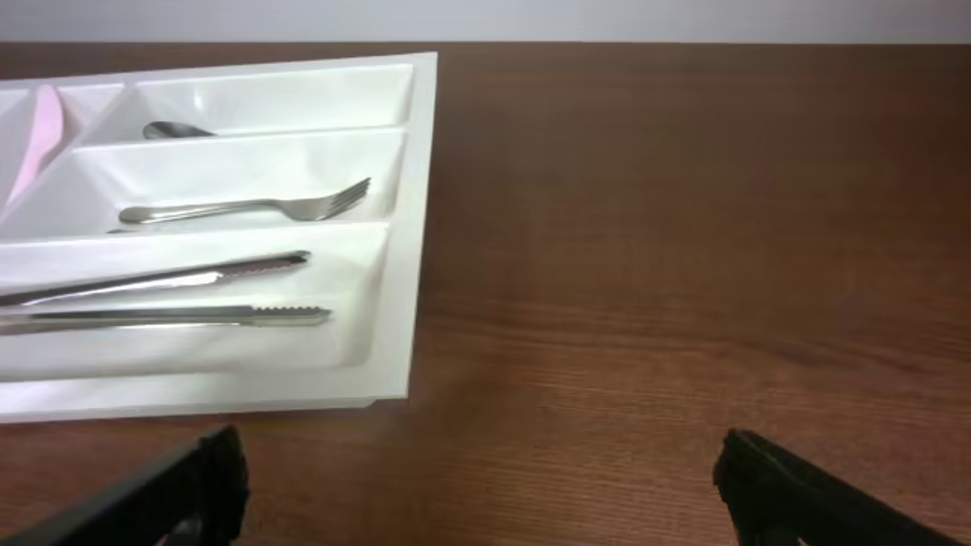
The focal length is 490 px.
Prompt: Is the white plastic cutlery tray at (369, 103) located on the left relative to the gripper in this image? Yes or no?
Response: yes

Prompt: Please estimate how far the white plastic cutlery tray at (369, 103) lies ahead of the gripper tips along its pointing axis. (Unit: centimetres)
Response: 38.5 cm

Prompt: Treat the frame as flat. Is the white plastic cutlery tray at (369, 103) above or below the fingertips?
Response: above

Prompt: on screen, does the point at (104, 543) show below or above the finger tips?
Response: below

